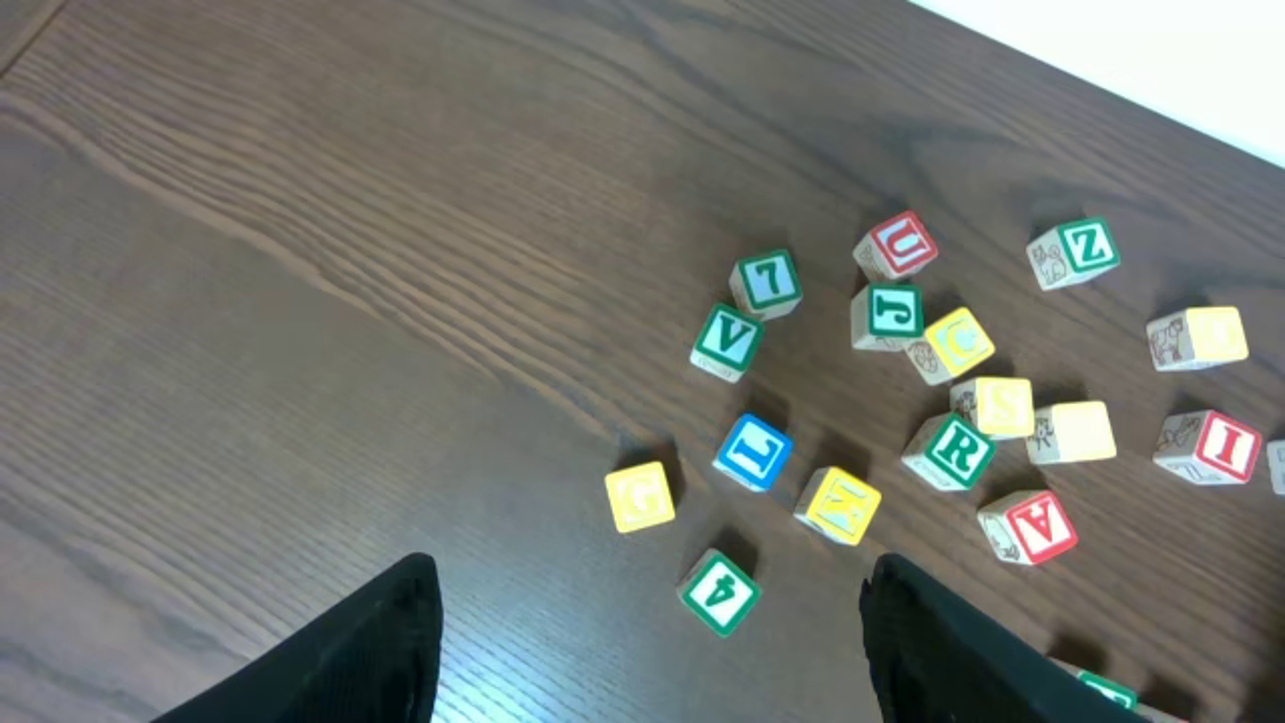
1. To push the yellow cube located at <639, 499> toward the red-faced cube located at <894, 252>, should I put my hand on the right or left side of the yellow cube located at <639, 499>, as seen from the camera?
a: right
b: left
b
2. A guess about which side of the yellow cube located at <639, 499> the red-faced cube located at <894, 252> is on turned out correct. Which side was guessed, left or right?
a: left
b: right
b
